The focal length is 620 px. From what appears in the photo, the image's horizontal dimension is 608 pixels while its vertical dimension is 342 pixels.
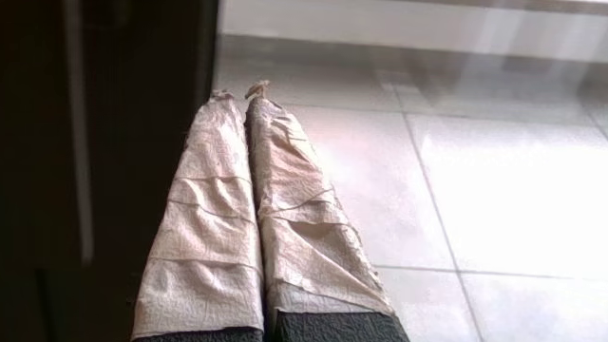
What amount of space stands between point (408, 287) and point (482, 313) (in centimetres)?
15.5

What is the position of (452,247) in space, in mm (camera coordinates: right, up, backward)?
(326, -172, -1487)

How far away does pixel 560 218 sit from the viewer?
1.621 m

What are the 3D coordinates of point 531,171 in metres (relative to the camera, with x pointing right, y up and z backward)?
(0.571, 0.000, -1.718)

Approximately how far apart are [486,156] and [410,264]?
454 millimetres

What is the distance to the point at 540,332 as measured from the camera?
4.547 ft

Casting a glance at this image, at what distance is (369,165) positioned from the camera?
1618 millimetres

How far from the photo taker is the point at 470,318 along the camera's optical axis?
4.464 feet

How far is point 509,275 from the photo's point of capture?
1474mm

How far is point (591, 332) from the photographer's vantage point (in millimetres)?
1413

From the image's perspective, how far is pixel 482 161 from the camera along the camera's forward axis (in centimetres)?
171.1

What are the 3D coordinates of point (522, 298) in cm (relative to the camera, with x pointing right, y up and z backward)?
(45.5, -27.3, -143.6)

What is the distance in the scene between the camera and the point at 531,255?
1528mm

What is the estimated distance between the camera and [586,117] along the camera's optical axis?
6.242 feet
